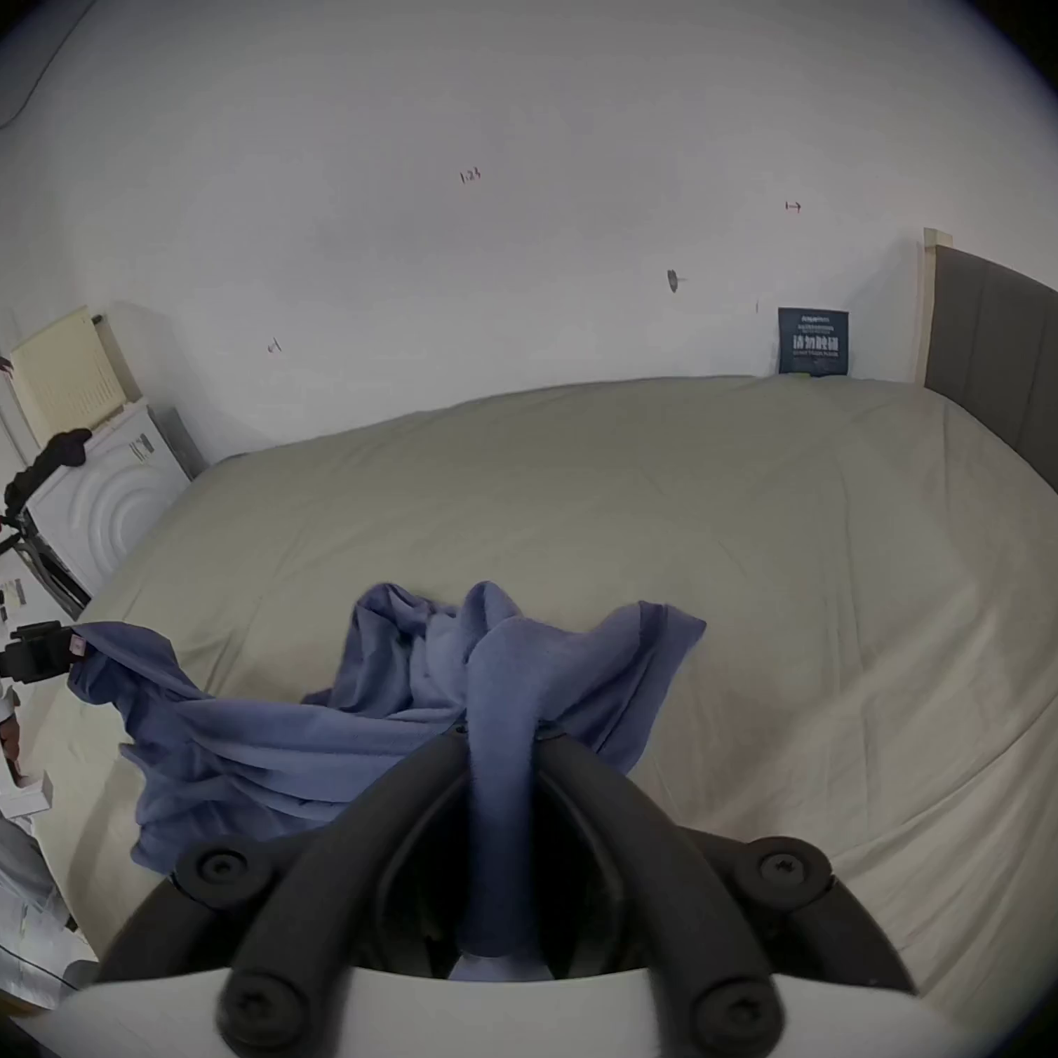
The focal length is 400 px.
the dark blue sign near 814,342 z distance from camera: 0.594 metres
